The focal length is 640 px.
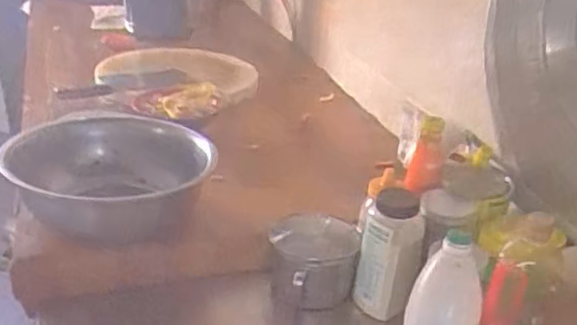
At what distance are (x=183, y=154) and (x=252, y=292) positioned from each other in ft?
0.950

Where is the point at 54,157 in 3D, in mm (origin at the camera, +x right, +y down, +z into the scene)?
(-417, -6, 1165)

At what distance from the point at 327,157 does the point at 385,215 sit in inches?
19.80

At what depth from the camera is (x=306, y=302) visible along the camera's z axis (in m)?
1.009

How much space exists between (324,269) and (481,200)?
0.877ft

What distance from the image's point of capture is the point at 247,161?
56.09 inches

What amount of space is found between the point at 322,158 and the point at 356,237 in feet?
1.305

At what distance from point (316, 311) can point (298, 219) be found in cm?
15.4

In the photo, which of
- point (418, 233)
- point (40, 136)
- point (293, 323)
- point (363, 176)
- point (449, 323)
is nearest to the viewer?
point (449, 323)

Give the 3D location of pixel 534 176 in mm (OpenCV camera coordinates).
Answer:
(395, 23, 1013)

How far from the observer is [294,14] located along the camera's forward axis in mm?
2146

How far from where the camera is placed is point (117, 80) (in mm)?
1629

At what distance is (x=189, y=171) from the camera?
116.0cm

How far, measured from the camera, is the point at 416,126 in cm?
128.1

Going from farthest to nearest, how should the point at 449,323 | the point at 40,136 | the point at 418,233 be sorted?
1. the point at 40,136
2. the point at 418,233
3. the point at 449,323

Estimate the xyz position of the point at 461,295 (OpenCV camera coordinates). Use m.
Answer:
(0.211, 0.162, 0.759)

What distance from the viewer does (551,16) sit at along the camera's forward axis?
922 millimetres

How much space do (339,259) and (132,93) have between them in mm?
804

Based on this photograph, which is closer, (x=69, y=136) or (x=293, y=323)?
(x=293, y=323)

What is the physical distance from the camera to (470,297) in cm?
75.4

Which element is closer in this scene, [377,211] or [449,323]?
[449,323]

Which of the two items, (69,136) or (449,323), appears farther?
(69,136)

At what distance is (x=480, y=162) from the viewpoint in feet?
3.560
